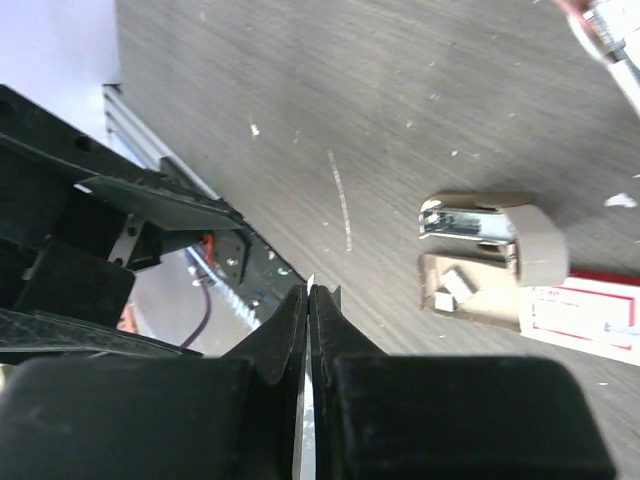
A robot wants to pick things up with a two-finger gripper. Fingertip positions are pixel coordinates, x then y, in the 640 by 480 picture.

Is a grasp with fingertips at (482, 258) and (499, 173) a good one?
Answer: Yes

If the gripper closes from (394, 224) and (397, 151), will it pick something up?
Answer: No

